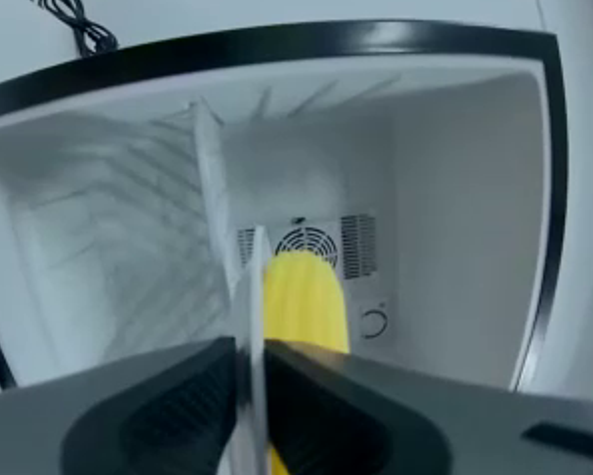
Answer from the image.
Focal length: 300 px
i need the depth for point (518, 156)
About 7.8 inches.
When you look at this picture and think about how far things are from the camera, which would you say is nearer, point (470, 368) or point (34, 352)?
Point (34, 352).
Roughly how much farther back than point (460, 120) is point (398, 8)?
About 19.4 inches.
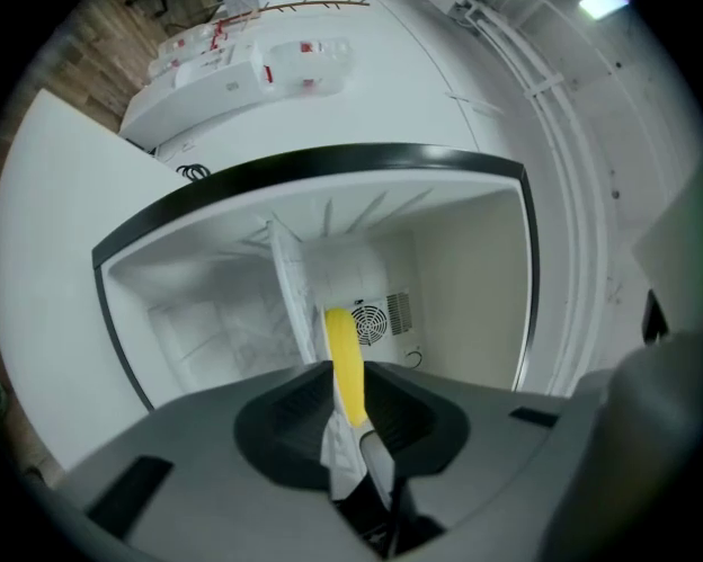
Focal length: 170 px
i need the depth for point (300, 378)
About 3.0 inches.
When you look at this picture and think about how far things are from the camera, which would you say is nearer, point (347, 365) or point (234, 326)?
Point (347, 365).
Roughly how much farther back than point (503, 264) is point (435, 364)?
About 7.1 inches.
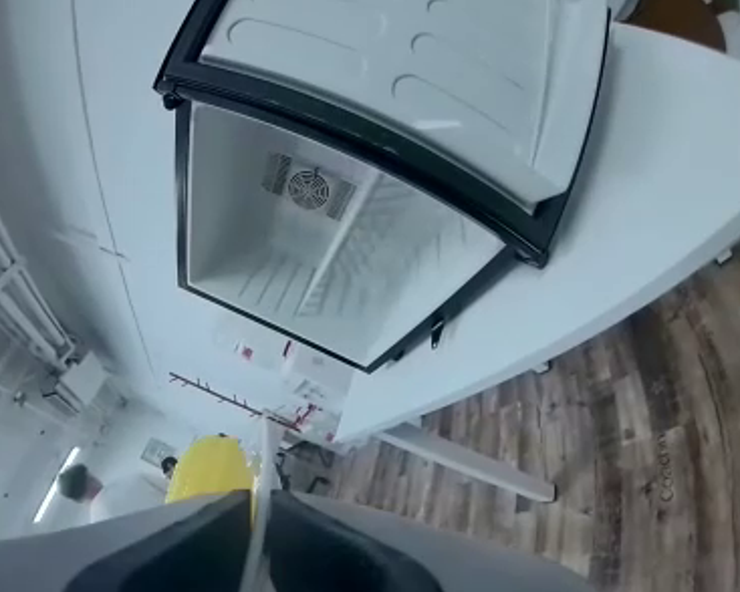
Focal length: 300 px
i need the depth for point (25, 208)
About 47.6 inches.
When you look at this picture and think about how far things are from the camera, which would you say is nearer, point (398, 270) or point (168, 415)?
Point (398, 270).
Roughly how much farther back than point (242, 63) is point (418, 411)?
About 9.5 inches.
